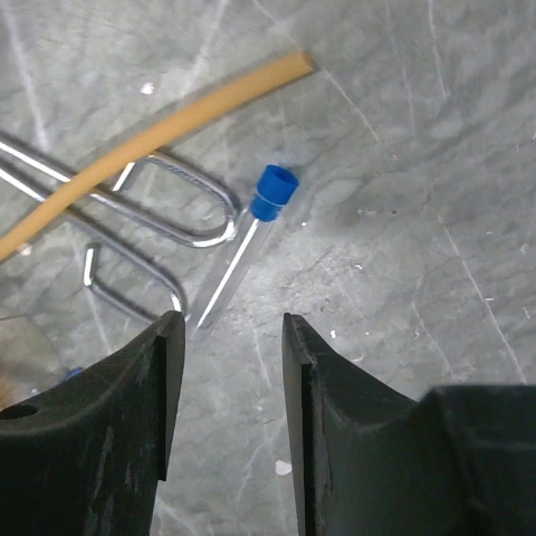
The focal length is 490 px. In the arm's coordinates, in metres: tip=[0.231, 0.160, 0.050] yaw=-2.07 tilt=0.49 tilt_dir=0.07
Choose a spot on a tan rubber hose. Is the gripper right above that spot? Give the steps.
Tan rubber hose: pixel (290, 67)
Spot straight below the gripper: (270, 264)
Offset right in the image ≈ 0.007 m
Offset up in the image ≈ 0.071 m
Image right, in the arm's axes = (cos(yaw), sin(yaw)) = (cos(-2.07), sin(-2.07)) = (-0.479, -0.878)
Image up, in the arm's axes = (-sin(yaw), cos(yaw)) = (0.878, -0.479)
Move = offset right * image right + offset up * image up = 0.007 * (-0.479, -0.878) + 0.071 * (0.878, -0.479) = (0.059, -0.040) m
Target = tip + move = (0.231, 0.160) + (0.059, -0.040) = (0.290, 0.120) m
Length of the move = sqrt(0.059^2 + (-0.040)^2) = 0.071 m
Lined up (within 0.02 m)? 0.071 >= 0.02, so no
